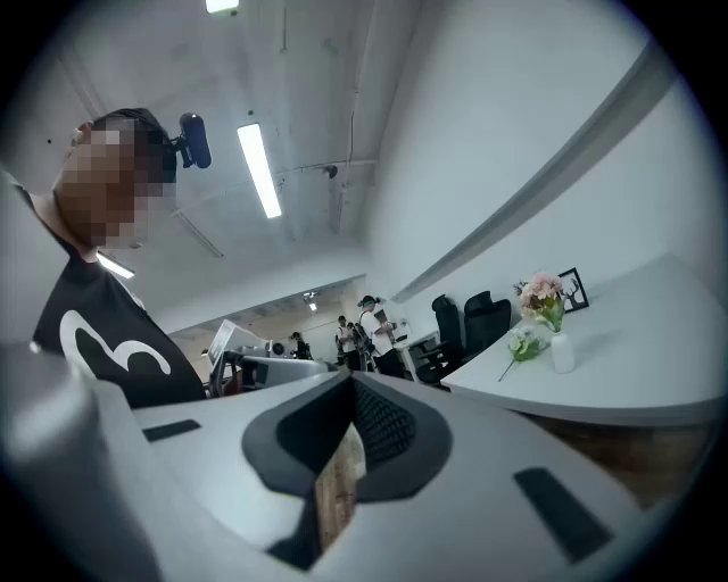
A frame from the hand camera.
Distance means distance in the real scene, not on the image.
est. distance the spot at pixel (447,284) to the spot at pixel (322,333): 3.62 m
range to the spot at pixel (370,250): 3.26 m
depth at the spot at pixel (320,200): 2.58 m
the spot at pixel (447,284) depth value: 1.82 m
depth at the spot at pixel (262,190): 1.58 m
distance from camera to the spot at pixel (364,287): 3.70 m
